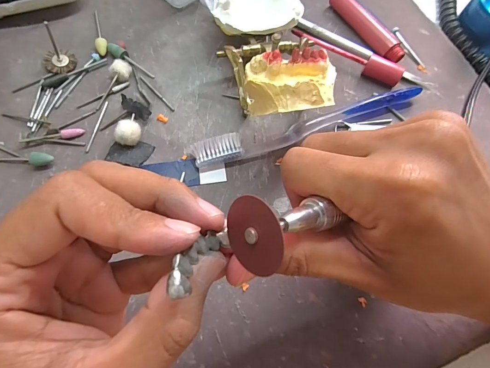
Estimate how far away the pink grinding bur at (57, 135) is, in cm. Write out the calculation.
Edges: (20, 139), (84, 133)
True span ≈ 4.8 cm
Span in pixels = sqrt((84 - 20)^2 + (139 - 133)^2) = 64 px
Focal length ≈ 320 px
Distance from the camera = focal length * true span / span in pixels = 320 * 4.8 / 64 = 24.0 cm
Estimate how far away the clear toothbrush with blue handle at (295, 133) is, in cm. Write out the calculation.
Edges: (187, 153), (421, 92)
True span ≈ 18.6 cm
Span in pixels = sqrt((421 - 187)^2 + (153 - 92)^2) = 242 px
Distance from the camera = focal length * true span / span in pixels = 320 * 18.6 / 242 = 24.6 cm
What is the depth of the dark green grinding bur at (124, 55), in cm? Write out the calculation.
Edges: (107, 45), (155, 77)
True span ≈ 4.8 cm
Span in pixels = sqrt((155 - 107)^2 + (77 - 45)^2) = 58 px
Distance from the camera = focal length * true span / span in pixels = 320 * 4.8 / 58 = 26.5 cm
